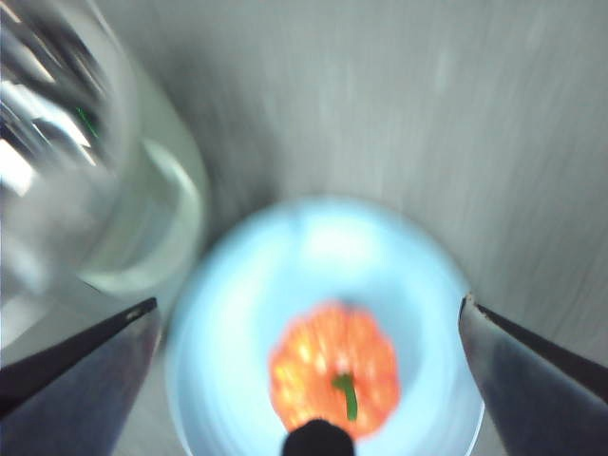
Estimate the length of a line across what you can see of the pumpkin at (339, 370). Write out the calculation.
Physical size ≈ 7.1 cm
Edge pixels: (270, 370), (397, 370)
Size in pixels = 397 - 270 = 127 px
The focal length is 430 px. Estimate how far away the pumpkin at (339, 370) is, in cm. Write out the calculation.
Distance from the camera = focal length · physical size / size in pixels = 430 · 7.1 / 127 = 24.0 cm
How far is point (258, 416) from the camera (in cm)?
28.2
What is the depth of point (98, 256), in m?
0.195
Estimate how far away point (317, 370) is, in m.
0.235
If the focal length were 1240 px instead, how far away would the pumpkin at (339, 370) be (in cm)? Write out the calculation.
Distance from the camera = focal length · physical size / size in pixels = 1240 · 7.1 / 127 = 69.3 cm
